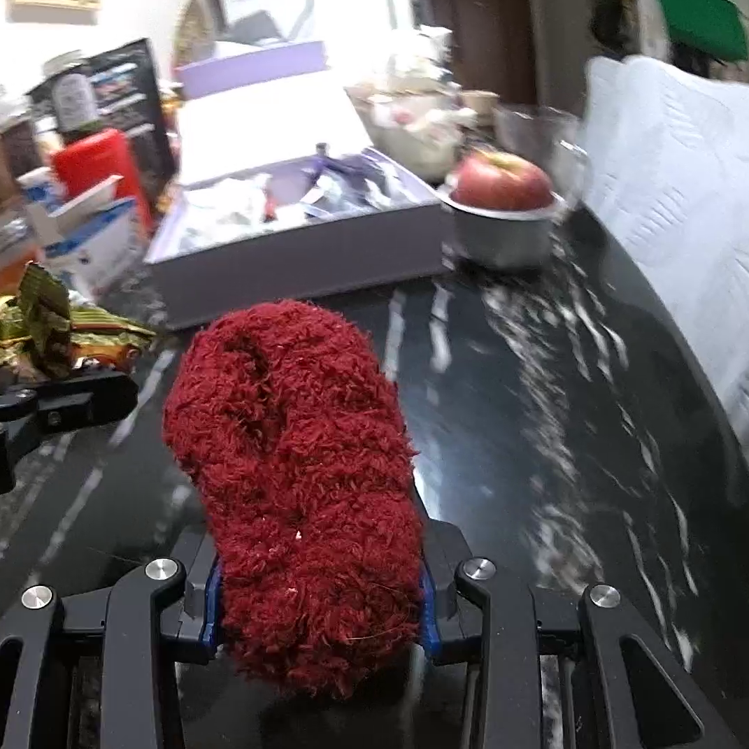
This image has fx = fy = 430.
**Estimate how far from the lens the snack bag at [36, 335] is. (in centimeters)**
12.5 cm

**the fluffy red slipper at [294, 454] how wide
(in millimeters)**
48 mm

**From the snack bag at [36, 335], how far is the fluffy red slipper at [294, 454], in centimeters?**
10.3 cm

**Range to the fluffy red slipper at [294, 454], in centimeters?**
9.2 cm

